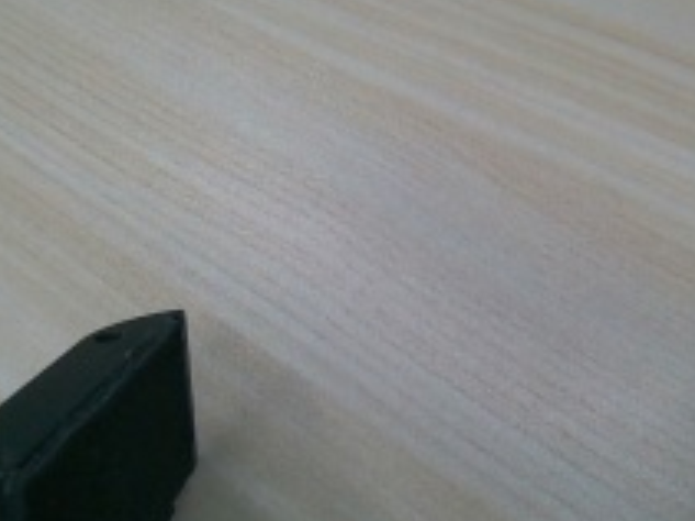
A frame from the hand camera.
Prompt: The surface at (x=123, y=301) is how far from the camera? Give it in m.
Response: About 0.120 metres.

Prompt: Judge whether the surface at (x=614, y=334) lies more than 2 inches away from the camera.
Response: Yes.

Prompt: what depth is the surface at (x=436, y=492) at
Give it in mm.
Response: About 100 millimetres.

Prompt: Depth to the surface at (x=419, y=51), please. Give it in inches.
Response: About 5.6 inches.

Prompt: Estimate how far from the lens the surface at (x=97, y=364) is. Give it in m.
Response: About 0.074 metres.

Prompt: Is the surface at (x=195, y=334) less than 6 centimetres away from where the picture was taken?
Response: No.

